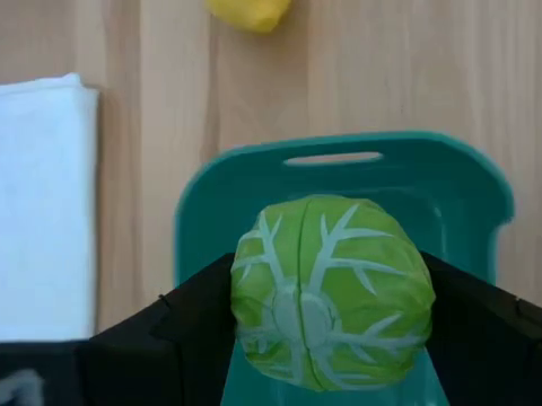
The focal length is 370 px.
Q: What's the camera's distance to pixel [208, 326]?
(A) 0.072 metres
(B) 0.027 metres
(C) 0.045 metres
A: A
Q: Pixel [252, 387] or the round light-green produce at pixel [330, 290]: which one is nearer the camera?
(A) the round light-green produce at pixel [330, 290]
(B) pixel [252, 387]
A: A
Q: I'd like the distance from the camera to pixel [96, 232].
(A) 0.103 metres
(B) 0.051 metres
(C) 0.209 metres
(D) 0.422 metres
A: C
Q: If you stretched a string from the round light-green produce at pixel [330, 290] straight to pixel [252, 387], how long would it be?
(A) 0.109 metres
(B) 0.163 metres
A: A
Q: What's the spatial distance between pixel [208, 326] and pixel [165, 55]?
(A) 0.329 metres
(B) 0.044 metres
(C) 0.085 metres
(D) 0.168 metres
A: D
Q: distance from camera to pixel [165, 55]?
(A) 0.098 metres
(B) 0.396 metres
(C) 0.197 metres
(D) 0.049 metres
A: C
